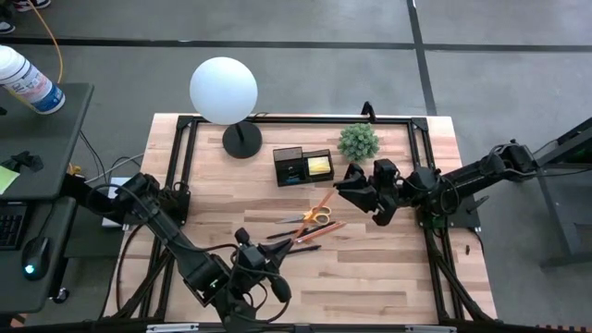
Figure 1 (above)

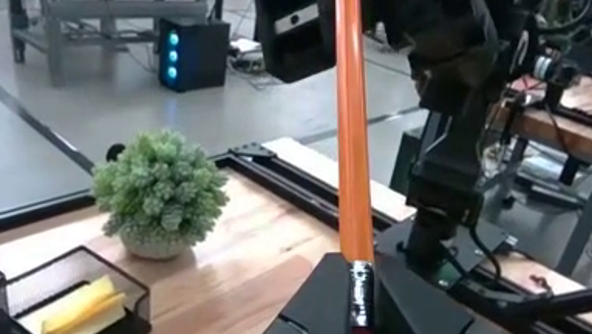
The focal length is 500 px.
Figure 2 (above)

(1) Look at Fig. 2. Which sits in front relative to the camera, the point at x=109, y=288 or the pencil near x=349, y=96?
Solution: pencil near x=349, y=96
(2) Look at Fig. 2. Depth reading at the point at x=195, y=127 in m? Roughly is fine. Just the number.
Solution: 3.4
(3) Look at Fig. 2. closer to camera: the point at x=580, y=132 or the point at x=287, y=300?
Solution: point at x=287, y=300
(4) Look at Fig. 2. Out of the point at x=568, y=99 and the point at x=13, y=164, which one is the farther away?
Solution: point at x=13, y=164
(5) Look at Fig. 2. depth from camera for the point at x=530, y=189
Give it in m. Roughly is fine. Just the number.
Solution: 2.9
